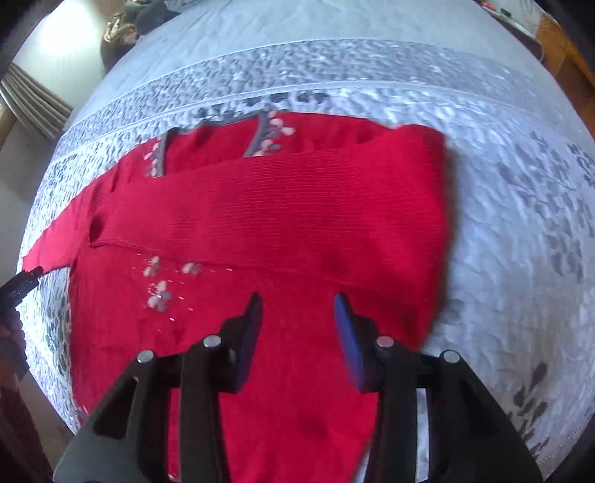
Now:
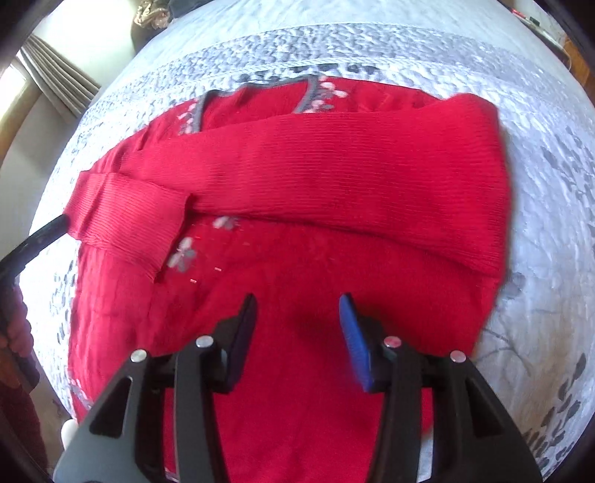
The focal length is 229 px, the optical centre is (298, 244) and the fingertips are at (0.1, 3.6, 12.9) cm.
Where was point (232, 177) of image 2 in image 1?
[193, 223]
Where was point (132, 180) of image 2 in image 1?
[107, 223]
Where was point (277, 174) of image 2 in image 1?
[233, 220]
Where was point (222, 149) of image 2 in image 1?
[183, 195]
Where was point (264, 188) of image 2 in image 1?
[222, 235]
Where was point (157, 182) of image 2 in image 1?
[129, 227]
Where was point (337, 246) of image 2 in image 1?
[285, 289]
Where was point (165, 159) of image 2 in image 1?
[135, 203]
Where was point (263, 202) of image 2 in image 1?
[221, 249]
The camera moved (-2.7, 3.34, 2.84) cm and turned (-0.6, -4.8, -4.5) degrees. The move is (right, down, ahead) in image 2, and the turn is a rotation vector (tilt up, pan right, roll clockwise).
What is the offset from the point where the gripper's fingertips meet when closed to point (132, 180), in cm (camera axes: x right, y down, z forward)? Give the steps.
In image 1: (107, 223)
Lens distortion: too large to triangulate
Depth: about 22.4 cm
Right of the camera: about -21.0 cm
Down from the camera: about -8.1 cm
Offset = (right, down, depth) - fingertips = (-21.0, -8.1, 22.4) - (0.1, 3.6, 12.9) = (-21.1, -11.7, 9.5) cm
Would closing now pinch that exact spot? no
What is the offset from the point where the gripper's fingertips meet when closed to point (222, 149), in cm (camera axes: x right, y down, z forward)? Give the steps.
In image 1: (183, 195)
Lens distortion: too large to triangulate
Depth: about 20.3 cm
Right of the camera: about -7.5 cm
Down from the camera: about -9.4 cm
Offset = (right, down, depth) - fingertips = (-7.5, -9.4, 20.3) - (0.1, 3.6, 12.9) = (-7.6, -13.0, 7.4) cm
Would closing now pinch that exact spot? no
